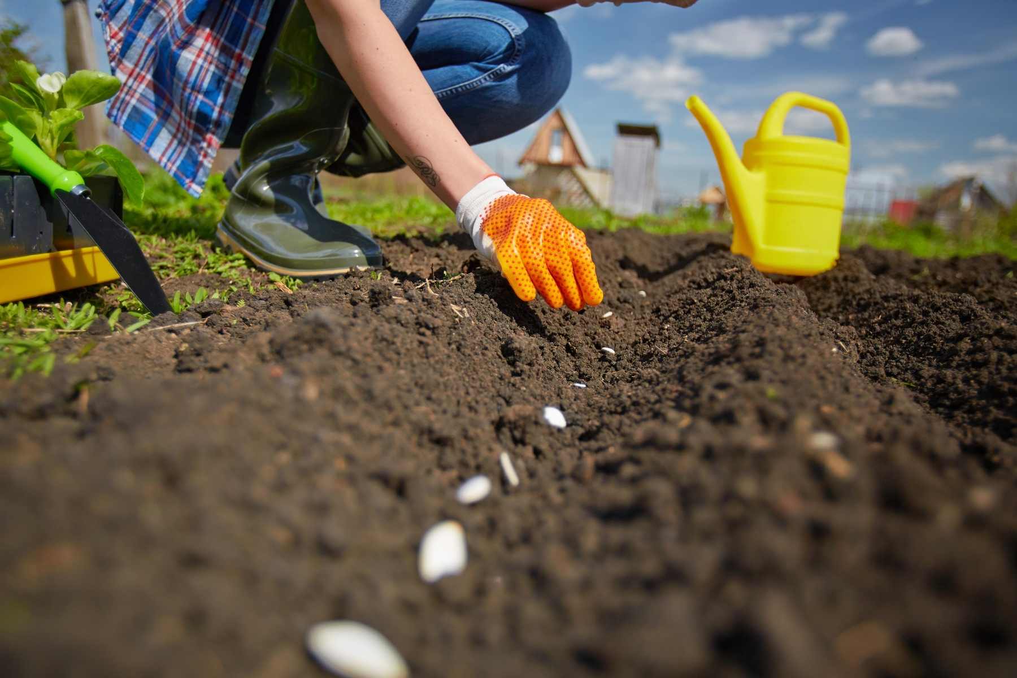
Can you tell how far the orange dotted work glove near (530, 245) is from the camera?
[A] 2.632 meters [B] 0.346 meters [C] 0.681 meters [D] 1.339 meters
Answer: C
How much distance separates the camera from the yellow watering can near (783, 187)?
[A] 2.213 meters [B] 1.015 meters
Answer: B
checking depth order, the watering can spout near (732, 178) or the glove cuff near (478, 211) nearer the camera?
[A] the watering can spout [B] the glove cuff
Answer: B
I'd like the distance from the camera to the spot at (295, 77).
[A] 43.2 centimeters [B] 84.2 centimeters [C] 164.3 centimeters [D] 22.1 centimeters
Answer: B
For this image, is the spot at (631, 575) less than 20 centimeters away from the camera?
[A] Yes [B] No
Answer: B
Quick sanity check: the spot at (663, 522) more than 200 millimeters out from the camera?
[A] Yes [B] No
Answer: A
